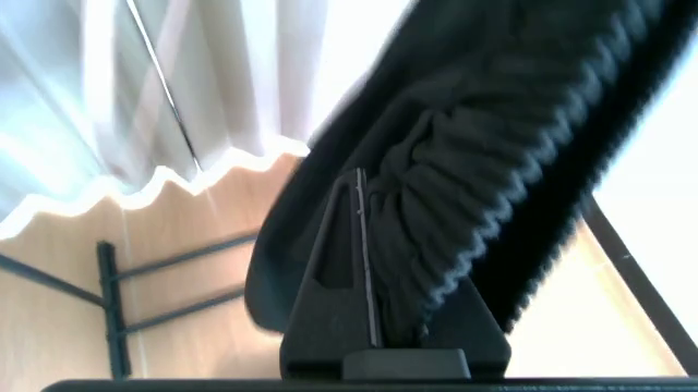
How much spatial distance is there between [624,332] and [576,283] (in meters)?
0.219

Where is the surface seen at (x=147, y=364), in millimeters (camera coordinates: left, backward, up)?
(568, -1004, -483)

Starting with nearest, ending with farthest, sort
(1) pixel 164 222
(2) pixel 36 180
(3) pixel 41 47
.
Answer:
(3) pixel 41 47, (2) pixel 36 180, (1) pixel 164 222

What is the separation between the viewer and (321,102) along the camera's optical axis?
1189mm

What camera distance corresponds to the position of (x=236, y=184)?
130.0cm

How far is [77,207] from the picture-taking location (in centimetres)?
115.7

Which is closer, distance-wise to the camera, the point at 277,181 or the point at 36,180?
the point at 36,180

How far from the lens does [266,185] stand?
132.0cm

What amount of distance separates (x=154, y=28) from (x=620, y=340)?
5.612 feet

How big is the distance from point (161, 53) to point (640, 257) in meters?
1.702

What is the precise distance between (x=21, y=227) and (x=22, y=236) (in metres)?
0.035

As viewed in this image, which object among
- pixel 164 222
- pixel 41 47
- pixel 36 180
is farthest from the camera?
pixel 164 222

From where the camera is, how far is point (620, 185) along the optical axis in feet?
4.456

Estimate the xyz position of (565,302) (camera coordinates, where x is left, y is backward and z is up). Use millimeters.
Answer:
(-803, -1313, -398)

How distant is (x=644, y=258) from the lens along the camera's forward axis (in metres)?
1.331

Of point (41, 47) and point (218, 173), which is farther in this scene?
point (218, 173)

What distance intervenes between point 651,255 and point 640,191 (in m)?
0.244

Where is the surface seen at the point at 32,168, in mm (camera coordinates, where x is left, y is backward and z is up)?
(852, -956, 71)

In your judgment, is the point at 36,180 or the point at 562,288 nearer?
the point at 36,180

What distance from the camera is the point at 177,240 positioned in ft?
3.850

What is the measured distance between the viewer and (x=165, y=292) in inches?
43.22

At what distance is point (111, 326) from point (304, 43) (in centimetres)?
97.0

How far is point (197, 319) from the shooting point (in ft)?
3.544
